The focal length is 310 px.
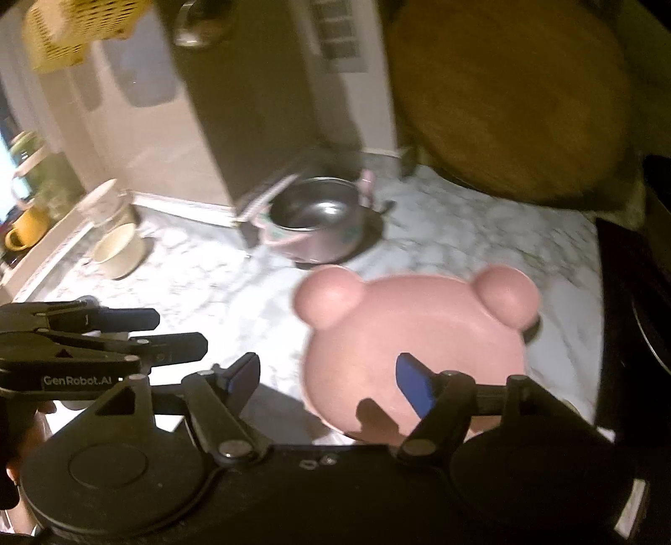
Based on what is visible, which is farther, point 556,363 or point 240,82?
point 240,82

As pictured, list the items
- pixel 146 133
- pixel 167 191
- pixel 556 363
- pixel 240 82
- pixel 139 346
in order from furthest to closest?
pixel 167 191
pixel 146 133
pixel 240 82
pixel 556 363
pixel 139 346

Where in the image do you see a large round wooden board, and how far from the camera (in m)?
[511, 96], 0.317 m

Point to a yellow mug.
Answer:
[25,230]

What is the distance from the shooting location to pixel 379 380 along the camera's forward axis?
27.4cm

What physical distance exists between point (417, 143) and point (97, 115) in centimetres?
66.5

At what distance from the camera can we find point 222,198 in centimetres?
42.9

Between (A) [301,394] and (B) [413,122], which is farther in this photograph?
(B) [413,122]

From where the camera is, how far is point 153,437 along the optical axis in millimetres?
54

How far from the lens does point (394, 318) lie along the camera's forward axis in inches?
12.04

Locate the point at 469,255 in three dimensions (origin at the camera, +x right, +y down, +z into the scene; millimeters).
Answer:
(186, -37, 387)

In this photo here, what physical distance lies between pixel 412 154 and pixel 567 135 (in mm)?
286

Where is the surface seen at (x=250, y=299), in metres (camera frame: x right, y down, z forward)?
(-0.104, 0.021, 0.409)

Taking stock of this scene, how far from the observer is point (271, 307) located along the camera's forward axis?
39.1 cm

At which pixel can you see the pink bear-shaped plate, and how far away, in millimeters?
(415, 335), 293 millimeters

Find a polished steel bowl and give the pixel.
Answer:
(318, 217)

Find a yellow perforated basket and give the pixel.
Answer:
(79,29)

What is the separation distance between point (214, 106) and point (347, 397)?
37.9 centimetres

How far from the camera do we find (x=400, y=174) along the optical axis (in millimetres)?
517

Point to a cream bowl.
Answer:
[116,247]

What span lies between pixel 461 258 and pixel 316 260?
191 mm

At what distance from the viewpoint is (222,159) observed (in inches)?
15.25

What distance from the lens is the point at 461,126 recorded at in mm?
397
